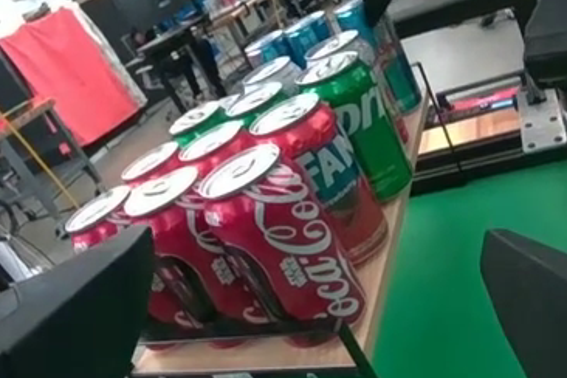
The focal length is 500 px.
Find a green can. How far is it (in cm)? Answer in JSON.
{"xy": [340, 78], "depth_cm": 38.0}
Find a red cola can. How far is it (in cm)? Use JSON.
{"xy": [164, 205], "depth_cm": 31.0}
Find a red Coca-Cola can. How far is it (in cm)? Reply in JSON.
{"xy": [264, 211], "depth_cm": 27.4}
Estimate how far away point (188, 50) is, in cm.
397.2
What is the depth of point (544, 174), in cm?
59.5
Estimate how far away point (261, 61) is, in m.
0.580
